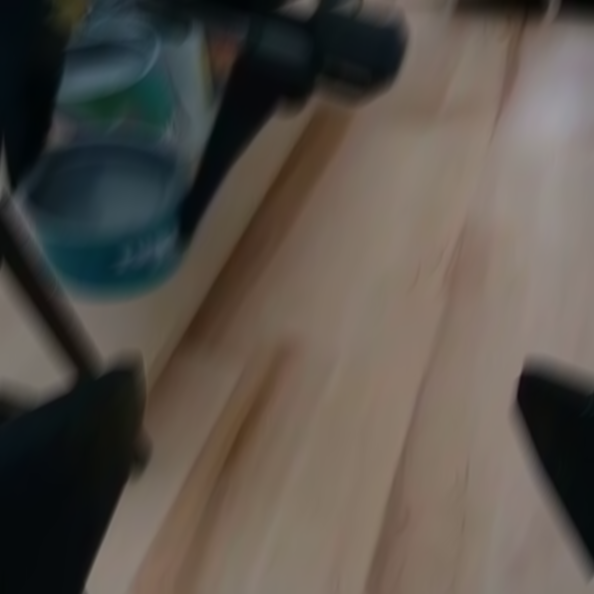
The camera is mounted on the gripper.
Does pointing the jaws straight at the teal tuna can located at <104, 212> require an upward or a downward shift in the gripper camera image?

Camera frame says up.

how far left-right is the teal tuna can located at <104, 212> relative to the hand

It's 0.082m to the left.

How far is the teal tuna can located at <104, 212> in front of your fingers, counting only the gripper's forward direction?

Roughly 0.103m ahead of the tips.

